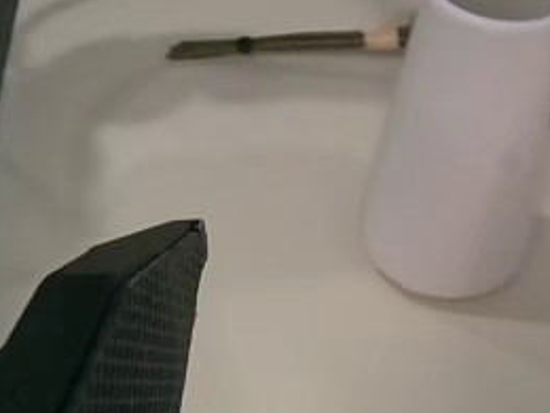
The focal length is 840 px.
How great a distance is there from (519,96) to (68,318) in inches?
11.01

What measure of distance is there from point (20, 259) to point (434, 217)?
0.197 metres

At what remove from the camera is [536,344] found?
1.266ft

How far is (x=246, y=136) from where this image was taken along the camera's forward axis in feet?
1.578

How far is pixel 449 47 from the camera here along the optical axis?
1.051 feet

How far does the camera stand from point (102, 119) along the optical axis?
0.490 m

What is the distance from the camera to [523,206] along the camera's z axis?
0.363 meters

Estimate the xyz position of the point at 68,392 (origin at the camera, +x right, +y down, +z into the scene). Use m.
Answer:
(-0.015, 0.014, 0.066)

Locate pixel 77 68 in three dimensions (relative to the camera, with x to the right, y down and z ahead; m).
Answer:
(-0.118, -0.084, 0.522)

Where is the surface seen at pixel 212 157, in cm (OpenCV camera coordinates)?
(-3.3, -2.7, 46.8)

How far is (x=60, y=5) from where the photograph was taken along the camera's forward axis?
0.569m

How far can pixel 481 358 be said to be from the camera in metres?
0.380

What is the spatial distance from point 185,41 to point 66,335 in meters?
0.487

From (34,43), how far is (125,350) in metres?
0.495

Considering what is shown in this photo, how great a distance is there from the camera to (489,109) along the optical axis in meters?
0.327

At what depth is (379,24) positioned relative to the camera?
1.841 ft

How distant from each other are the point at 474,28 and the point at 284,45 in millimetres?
236
